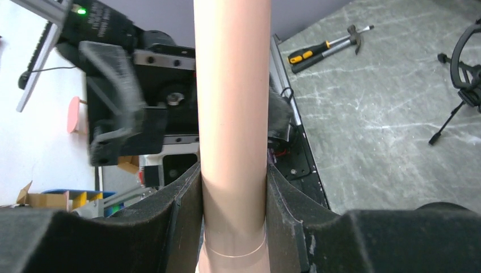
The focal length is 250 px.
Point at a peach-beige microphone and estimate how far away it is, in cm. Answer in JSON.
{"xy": [232, 97], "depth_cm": 10.2}
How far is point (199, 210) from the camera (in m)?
0.12
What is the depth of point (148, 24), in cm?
57.4
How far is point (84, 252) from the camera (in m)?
0.04
